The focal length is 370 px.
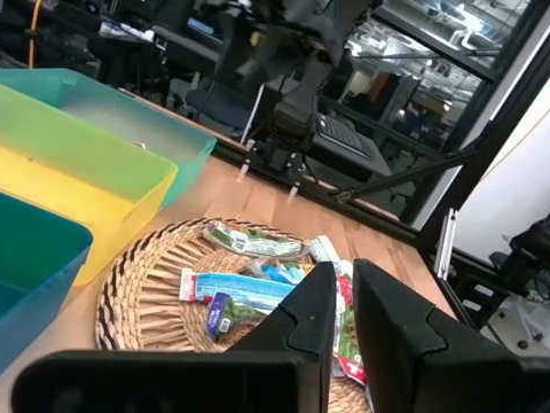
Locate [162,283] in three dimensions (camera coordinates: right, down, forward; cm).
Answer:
(-10.0, 6.9, 33.6)

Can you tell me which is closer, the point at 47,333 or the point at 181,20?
the point at 47,333

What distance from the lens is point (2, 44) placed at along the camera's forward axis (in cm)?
231.7

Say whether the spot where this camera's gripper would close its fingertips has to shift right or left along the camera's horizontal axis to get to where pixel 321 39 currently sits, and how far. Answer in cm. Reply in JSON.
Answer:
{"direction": "right", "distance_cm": 3.3}

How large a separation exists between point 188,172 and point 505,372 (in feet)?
1.61

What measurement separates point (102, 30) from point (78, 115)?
147.6 cm

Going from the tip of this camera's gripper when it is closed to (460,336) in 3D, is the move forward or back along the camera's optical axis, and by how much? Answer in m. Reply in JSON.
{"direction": "back", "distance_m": 0.048}

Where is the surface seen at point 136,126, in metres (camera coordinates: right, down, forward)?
(-0.217, -0.126, 0.603)

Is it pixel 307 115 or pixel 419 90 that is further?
pixel 419 90

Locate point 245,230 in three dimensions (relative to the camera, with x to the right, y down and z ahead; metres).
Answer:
(-0.036, 0.030, 0.473)

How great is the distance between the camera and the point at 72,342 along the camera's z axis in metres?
0.26

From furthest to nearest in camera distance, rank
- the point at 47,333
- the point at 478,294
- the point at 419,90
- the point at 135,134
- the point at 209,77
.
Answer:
the point at 419,90, the point at 209,77, the point at 478,294, the point at 135,134, the point at 47,333

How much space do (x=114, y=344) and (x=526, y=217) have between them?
242.8cm

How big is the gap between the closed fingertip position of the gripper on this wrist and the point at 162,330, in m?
0.22

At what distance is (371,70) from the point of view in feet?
8.90

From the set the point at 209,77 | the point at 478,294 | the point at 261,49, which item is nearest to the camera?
the point at 261,49

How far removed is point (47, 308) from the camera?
24.4 cm

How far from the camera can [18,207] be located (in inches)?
10.25

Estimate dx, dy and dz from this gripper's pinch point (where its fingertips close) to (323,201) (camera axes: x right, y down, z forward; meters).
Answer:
(0.083, -0.031, 0.650)

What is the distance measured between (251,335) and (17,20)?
2866 mm

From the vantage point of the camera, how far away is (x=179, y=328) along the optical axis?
0.982ft

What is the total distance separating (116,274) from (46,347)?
81 millimetres

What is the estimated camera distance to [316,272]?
92 mm

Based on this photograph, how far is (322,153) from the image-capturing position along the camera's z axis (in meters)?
1.04

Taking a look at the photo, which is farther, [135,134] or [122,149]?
[135,134]

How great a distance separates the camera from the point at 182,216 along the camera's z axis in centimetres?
48.3

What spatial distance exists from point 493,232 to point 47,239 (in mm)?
2426
